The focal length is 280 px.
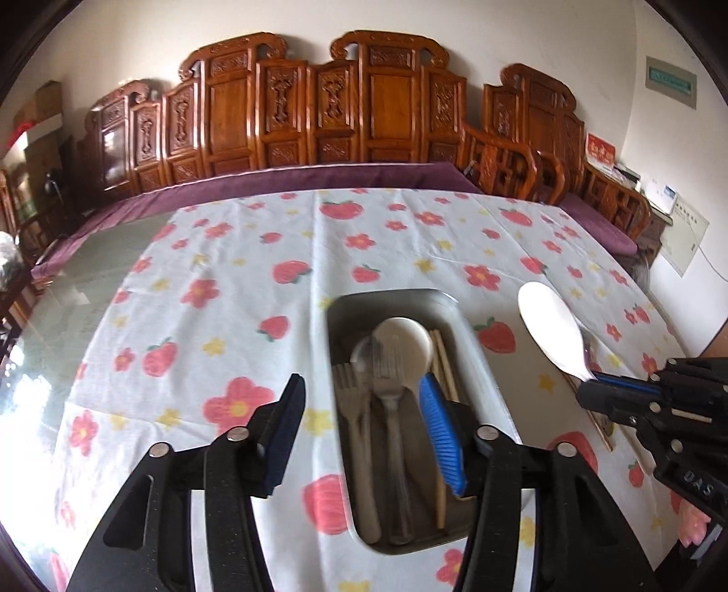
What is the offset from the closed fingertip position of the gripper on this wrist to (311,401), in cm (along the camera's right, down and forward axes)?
(-4.5, 4.5, 10.2)

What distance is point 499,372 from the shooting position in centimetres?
25.7

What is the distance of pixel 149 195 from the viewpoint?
0.921 meters

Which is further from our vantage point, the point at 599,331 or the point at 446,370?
the point at 599,331

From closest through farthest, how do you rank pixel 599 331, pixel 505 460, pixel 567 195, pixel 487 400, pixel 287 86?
pixel 505 460 → pixel 487 400 → pixel 599 331 → pixel 287 86 → pixel 567 195

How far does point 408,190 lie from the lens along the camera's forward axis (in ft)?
1.873

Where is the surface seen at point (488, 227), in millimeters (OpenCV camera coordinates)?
(235, -155, 475)

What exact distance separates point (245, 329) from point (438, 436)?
25.1 cm

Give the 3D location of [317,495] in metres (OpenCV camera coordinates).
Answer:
(-0.034, 0.139, 0.175)

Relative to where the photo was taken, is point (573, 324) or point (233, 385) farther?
point (233, 385)

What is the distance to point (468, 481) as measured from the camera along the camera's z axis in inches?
2.51

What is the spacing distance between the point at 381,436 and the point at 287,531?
0.359 feet

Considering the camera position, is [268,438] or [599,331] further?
[599,331]

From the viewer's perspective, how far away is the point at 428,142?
1.047m

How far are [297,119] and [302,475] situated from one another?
121.6 cm

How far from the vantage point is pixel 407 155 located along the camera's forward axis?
1.080m

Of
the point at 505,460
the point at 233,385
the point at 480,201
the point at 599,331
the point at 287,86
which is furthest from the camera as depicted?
the point at 287,86

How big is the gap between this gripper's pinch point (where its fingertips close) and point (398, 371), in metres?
0.118

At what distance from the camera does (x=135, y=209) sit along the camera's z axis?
0.824 meters

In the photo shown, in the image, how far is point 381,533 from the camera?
0.505 ft

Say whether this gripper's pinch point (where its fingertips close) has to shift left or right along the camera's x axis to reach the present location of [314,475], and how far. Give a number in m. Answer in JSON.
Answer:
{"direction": "left", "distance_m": 0.038}

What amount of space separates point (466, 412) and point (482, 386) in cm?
13.1

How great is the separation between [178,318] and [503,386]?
1.233 ft

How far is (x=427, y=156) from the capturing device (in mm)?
1084

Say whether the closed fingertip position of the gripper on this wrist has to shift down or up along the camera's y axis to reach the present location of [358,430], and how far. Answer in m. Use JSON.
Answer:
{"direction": "down", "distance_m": 0.062}

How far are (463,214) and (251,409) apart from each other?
49.3 centimetres

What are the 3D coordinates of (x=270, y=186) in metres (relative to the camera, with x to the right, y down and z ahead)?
(-0.319, -0.421, 0.856)
